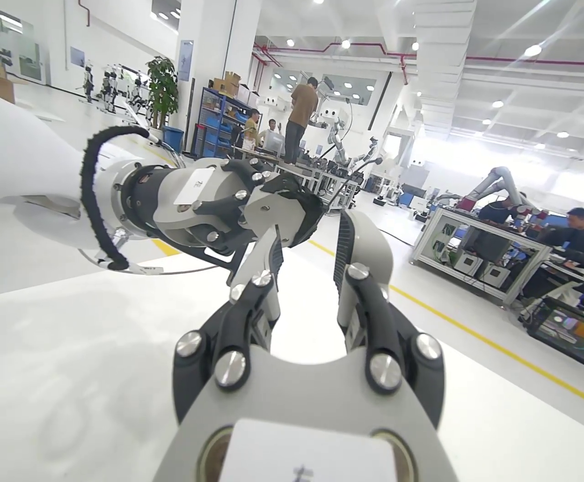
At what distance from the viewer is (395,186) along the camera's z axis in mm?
6470

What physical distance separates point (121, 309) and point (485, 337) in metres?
2.529

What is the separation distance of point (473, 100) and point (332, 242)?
558.3cm

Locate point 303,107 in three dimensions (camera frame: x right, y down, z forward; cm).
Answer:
(-11.5, -209.7, 362.6)

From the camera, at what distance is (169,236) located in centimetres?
15.9

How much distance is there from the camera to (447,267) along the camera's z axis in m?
2.807

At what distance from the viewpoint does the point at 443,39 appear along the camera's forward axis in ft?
12.048

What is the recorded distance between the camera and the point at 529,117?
487.1 centimetres

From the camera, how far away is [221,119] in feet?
14.822

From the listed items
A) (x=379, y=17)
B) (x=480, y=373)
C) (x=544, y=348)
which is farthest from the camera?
(x=379, y=17)

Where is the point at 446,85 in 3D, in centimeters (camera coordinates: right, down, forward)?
(308.5, -314.9, 459.6)

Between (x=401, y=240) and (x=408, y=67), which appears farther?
(x=408, y=67)

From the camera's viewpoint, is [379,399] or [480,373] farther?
[480,373]

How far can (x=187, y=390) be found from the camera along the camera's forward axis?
0.059m

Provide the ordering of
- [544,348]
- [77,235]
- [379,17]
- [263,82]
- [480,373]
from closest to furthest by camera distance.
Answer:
[77,235] → [480,373] → [544,348] → [379,17] → [263,82]

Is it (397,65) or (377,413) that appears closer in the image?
(377,413)

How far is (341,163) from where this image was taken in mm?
4262

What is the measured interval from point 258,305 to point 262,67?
337.81 inches

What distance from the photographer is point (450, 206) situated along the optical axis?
308.1 cm

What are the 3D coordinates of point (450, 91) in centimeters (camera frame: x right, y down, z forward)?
(323.2, -308.8, 469.0)

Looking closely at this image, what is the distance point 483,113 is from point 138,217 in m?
7.654

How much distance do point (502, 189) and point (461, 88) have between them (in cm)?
361.2

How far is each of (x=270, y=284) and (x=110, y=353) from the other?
324mm
